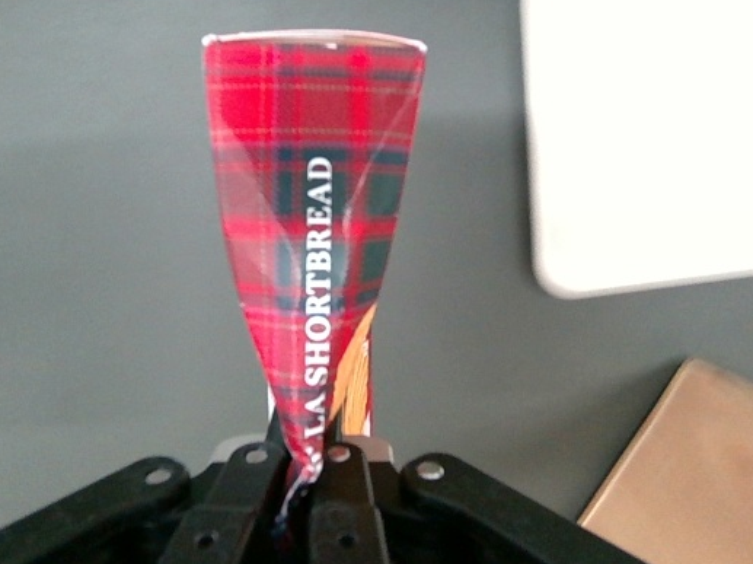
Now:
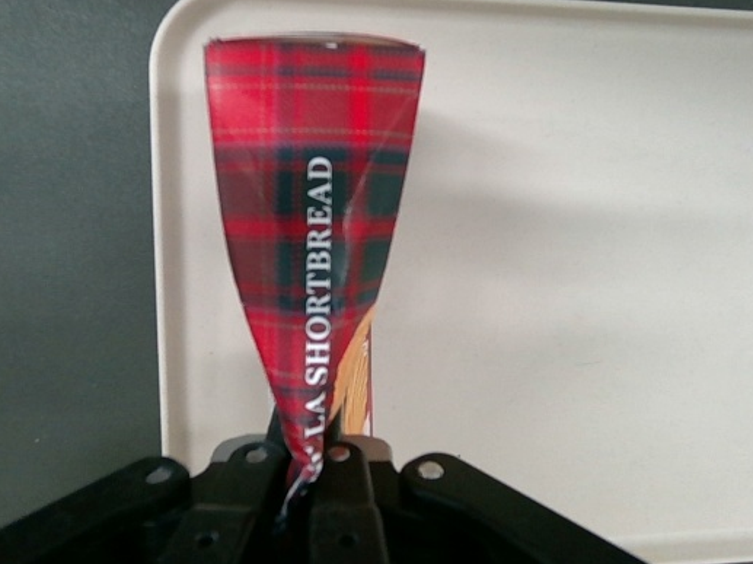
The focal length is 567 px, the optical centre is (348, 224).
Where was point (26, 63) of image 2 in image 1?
[449, 12]
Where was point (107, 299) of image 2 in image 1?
[494, 137]
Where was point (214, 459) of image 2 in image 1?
on the gripper
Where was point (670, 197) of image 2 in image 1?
out of view
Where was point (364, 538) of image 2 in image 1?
on the gripper
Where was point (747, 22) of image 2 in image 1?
out of view
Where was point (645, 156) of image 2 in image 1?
out of view
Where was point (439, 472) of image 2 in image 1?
on the gripper
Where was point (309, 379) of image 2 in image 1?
moved
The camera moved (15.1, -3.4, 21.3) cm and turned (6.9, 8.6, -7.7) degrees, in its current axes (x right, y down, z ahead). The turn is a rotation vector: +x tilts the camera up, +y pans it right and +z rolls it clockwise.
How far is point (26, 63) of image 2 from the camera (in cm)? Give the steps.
In image 1: (449, 12)
Lens distortion: small
Corrected for the turn = (449, 12) rotated by (-6.9, -8.6, 7.7) degrees = (382, 99)
Parallax in x = 382 - 26 = 356 px
Pixels from centre = 382 - 348 = 34 px
Depth = (focal length * move right - pixels from centre * move ahead) / parallax = (567 * 15.1 - 34 * 21.3) / 356 = (8561.7 - 724.2) / 356 = 7837.5 / 356 = 22.0 cm
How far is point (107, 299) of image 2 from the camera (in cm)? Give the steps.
In image 1: (494, 137)
Lens distortion: small
Corrected for the turn = (494, 137) rotated by (-6.9, -8.6, 7.7) degrees = (411, 221)
Parallax in x = 411 - 107 = 304 px
Pixels from centre = 411 - 348 = 63 px
Depth = (focal length * move right - pixels from centre * move ahead) / parallax = (567 * 15.1 - 63 * 21.3) / 304 = (8561.7 - 1341.9) / 304 = 7219.8 / 304 = 23.7 cm
